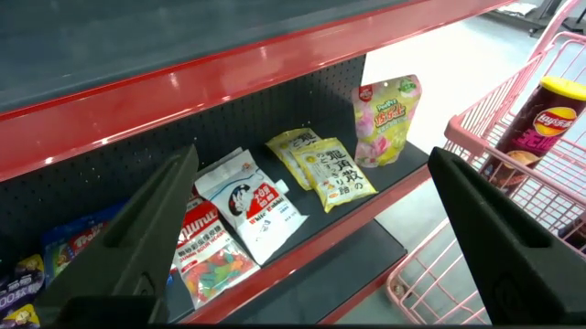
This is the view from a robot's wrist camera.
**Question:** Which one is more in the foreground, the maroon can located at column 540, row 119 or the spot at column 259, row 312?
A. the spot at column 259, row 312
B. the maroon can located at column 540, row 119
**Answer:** B

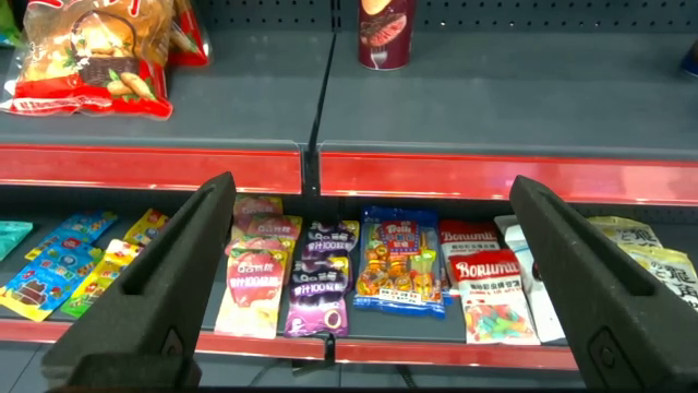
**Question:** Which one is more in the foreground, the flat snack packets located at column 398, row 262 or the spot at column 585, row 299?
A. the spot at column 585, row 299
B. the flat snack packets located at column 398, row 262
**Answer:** A

